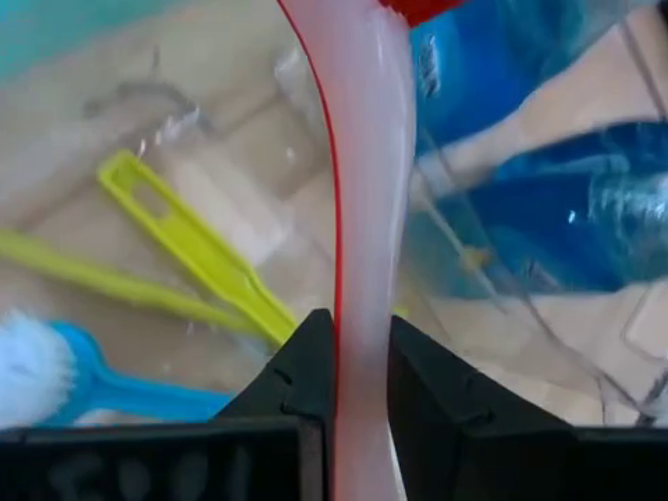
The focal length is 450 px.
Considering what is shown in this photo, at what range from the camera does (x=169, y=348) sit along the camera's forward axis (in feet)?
0.69

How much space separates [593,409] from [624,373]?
51 mm

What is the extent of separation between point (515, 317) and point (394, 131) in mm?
267

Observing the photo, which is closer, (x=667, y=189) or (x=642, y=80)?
(x=667, y=189)

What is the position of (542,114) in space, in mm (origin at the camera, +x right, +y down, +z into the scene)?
(161, -105, 352)

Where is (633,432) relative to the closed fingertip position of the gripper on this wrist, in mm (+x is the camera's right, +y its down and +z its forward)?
(17, -5, -72)

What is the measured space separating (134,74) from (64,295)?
10.7 centimetres

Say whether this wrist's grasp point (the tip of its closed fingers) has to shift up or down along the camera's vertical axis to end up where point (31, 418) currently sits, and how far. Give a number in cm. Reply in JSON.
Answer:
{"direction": "down", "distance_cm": 4.4}

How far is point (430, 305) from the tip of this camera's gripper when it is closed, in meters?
0.19

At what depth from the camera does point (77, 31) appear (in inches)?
7.81

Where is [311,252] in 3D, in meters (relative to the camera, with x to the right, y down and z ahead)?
(-0.013, 0.001, 0.252)

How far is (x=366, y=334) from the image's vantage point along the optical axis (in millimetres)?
95

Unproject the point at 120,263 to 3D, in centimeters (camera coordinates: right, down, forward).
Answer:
(-9.7, 0.6, 20.2)

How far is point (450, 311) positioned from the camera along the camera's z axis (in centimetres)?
29.6

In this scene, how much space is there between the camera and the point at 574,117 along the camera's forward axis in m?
0.37

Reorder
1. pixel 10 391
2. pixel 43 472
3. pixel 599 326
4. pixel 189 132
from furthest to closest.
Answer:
pixel 599 326 → pixel 189 132 → pixel 10 391 → pixel 43 472

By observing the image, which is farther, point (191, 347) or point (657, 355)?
point (657, 355)

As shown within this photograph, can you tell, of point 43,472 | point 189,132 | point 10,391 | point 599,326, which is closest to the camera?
point 43,472

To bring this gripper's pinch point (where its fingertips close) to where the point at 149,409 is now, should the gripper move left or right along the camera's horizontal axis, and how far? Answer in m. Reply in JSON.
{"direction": "left", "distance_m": 0.089}

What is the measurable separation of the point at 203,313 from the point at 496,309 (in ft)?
0.66

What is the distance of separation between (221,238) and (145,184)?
0.143 feet

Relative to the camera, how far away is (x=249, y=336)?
231 mm

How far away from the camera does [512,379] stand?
31.9 cm

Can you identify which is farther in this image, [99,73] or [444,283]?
[444,283]

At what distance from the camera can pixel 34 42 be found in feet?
0.62

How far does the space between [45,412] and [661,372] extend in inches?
18.45

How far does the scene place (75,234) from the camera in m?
0.19
